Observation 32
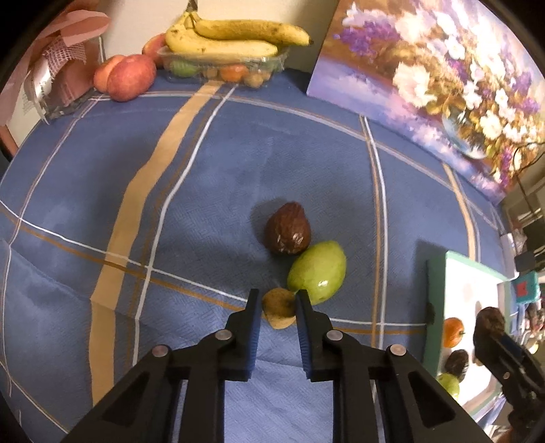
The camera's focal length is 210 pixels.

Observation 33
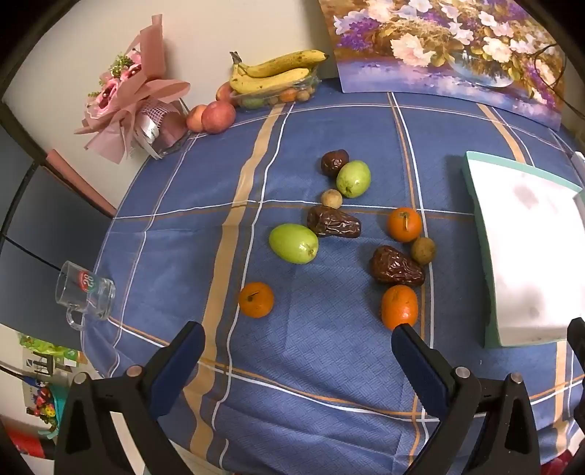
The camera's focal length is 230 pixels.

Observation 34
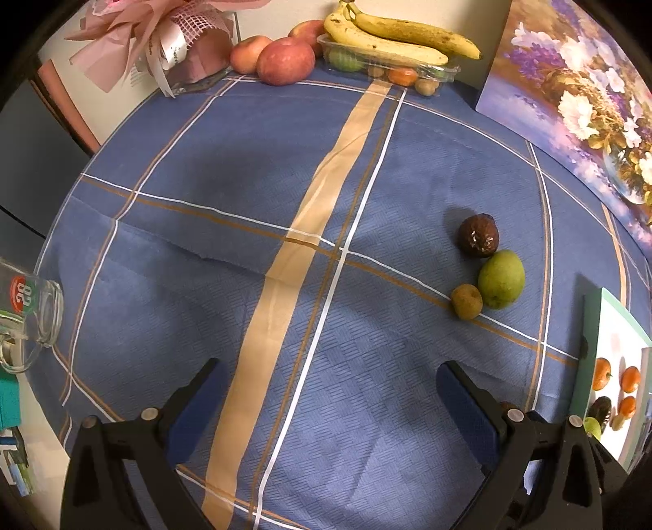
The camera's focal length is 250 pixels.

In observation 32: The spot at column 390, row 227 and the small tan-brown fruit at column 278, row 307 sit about 0.143 m from each other.
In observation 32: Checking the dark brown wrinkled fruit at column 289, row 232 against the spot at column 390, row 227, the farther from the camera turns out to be the spot at column 390, row 227.
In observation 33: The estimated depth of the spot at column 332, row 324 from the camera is 0.200 m.
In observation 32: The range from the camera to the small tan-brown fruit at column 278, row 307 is 0.127 m.
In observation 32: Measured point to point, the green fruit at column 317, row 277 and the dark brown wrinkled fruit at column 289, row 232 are 0.035 m apart.
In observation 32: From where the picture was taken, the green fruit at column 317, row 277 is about 0.127 m away.
